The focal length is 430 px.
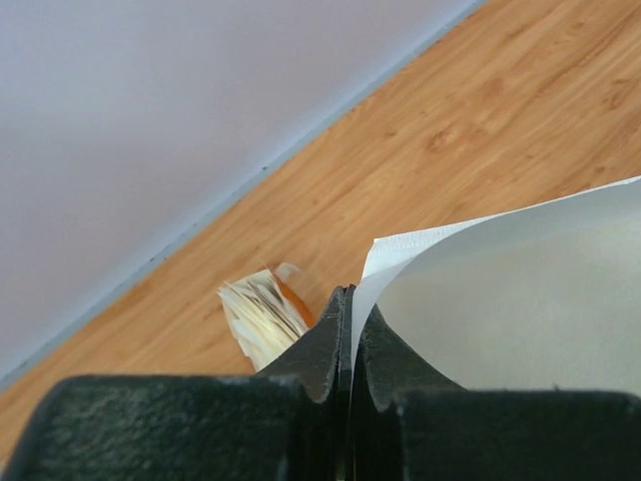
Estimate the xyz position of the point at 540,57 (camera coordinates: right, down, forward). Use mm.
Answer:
(319, -265, 602)

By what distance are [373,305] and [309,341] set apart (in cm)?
3.1

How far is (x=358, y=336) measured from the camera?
0.10 m

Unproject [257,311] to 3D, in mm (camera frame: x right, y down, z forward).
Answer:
(-60, 68, 426)

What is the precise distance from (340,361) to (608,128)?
0.58 metres

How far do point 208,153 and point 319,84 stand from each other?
0.640 ft

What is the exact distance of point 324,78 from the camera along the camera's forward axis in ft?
2.15

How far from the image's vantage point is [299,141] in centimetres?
69.4

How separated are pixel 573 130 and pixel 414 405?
615 millimetres

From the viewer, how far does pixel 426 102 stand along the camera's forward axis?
638 mm

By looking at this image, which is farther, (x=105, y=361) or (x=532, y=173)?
(x=105, y=361)

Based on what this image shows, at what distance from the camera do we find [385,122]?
0.65m

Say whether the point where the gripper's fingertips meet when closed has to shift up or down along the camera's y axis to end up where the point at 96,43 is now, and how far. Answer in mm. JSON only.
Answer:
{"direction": "up", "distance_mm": 227}

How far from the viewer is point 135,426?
32 mm

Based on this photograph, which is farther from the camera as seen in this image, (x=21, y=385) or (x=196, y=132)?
(x=21, y=385)

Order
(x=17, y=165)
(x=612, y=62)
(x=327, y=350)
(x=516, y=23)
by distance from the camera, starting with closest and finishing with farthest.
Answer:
(x=327, y=350), (x=17, y=165), (x=612, y=62), (x=516, y=23)

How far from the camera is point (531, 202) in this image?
1.678 feet

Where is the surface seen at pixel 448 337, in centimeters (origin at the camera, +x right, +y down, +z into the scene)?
(3.6, 2.8, 12.1)

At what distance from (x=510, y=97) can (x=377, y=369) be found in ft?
2.02

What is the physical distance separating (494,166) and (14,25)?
54.0cm

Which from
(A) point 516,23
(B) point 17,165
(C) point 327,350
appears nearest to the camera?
(C) point 327,350

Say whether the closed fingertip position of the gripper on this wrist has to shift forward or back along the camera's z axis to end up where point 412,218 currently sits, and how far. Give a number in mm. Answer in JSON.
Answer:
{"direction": "forward", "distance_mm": 412}

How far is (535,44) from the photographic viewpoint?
61.7 cm

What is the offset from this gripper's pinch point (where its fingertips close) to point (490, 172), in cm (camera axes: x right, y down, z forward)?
(21.1, -10.7, 40.1)

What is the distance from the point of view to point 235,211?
2.207 feet

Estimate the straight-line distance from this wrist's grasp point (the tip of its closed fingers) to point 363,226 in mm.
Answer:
436
